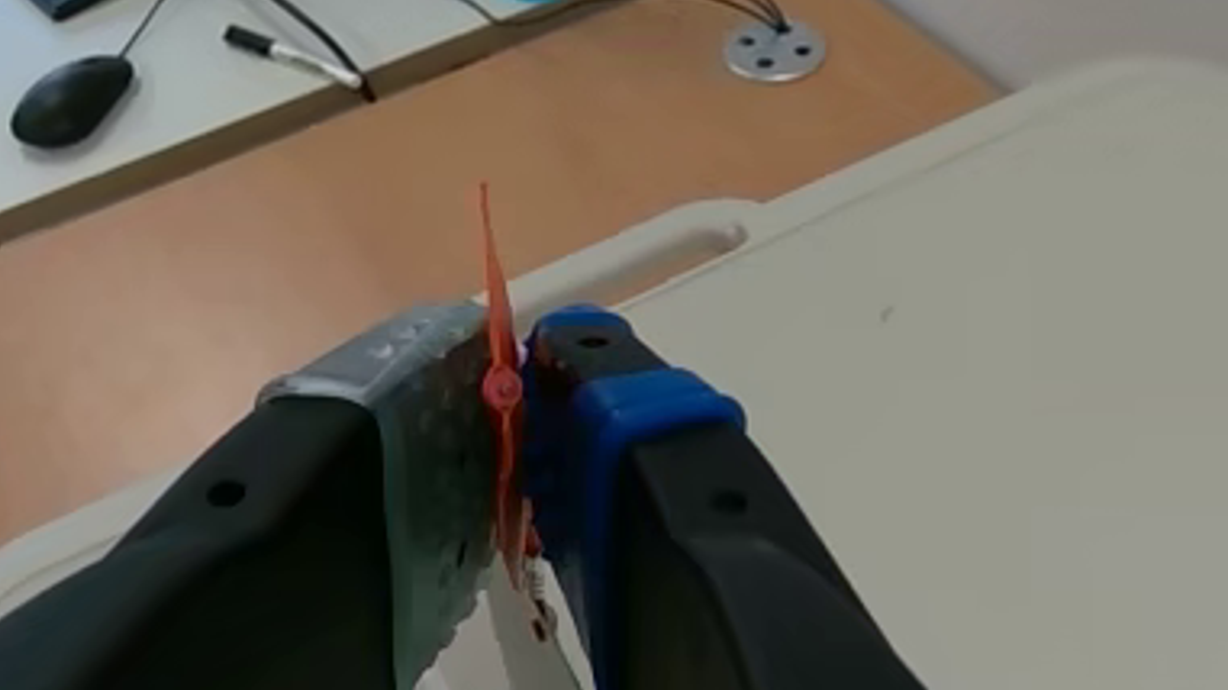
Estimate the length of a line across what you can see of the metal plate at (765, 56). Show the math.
Actual span: about 7.3 cm
Opposite edges: (726, 51), (826, 51)
Apparent span = 826 - 726 = 100 px
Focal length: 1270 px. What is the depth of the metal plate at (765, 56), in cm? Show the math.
Depth = focal length * actual span / apparent span = 1270 * 7.3 / 100 = 92.7 cm
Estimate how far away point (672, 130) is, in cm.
87.8
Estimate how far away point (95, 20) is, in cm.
102.0
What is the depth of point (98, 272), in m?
0.824
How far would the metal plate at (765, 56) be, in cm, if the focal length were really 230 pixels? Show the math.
Depth = focal length * actual span / apparent span = 230 * 7.3 / 100 = 16.8 cm
